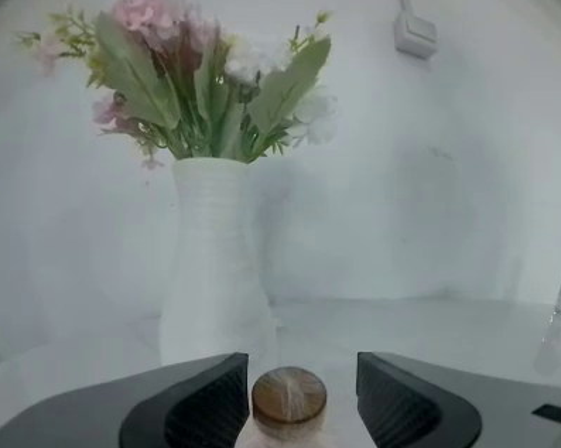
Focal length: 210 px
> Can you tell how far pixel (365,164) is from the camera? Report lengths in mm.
386 millimetres
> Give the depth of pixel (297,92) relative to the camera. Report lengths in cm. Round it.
13 centimetres
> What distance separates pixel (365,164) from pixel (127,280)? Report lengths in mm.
538 millimetres
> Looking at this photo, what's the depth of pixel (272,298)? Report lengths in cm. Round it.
40 centimetres
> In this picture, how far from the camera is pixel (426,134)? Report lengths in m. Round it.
0.38 metres
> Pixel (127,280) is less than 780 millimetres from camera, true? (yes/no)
yes
